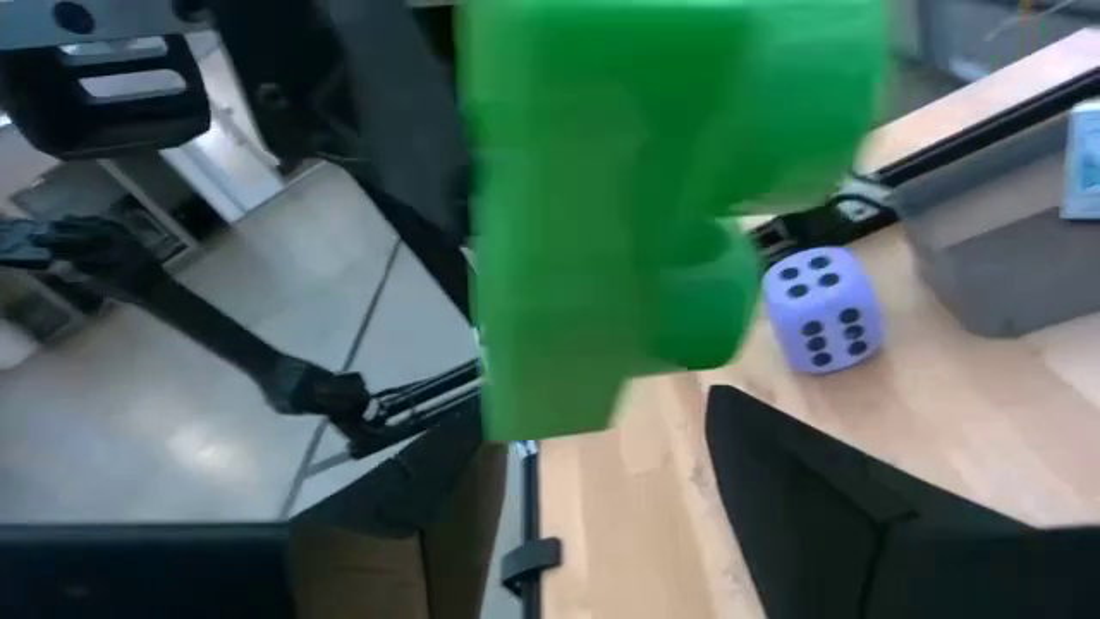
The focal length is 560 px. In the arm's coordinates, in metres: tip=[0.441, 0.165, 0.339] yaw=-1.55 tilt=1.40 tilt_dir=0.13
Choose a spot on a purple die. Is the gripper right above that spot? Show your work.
Purple die: at (824, 310)
Going straight down, the gripper lands at: (606, 406)
Gap right in the picture: about 0.091 m
Gap up in the picture: about 0.289 m
Picture right, in the arm's axes = (cos(yaw), sin(yaw)) = (cos(-1.55), sin(-1.55)) = (0.021, -1.000)
Picture up, in the arm's axes = (-sin(yaw), cos(yaw)) = (1.000, 0.021)
Move = gap right * picture right + gap up * picture up = 0.091 * (0.021, -1.000) + 0.289 * (1.000, 0.021) = (0.291, -0.085) m
Target = tip + move = (0.441, 0.165) + (0.291, -0.085) = (0.732, 0.080) m
Length of the move = sqrt(0.291^2 + (-0.085)^2) = 0.303 m
Lined up (within 0.02 m)? 0.303 >= 0.02, so no
